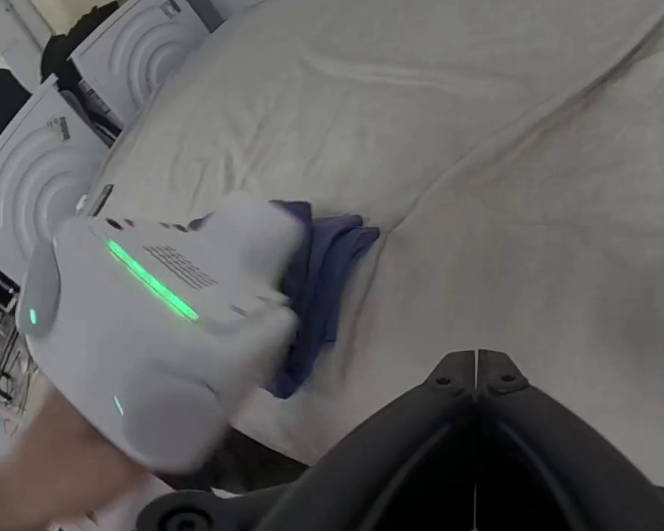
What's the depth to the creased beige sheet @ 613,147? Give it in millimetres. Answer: 258 millimetres.
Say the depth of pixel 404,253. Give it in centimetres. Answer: 34.2 centimetres.
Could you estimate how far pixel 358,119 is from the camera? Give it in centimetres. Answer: 48.1 centimetres.
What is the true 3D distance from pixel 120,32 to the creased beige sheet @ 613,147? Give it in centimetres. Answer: 167.8 centimetres.
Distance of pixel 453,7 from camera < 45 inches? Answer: Yes.
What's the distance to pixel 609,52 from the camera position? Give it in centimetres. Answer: 29.5 centimetres.
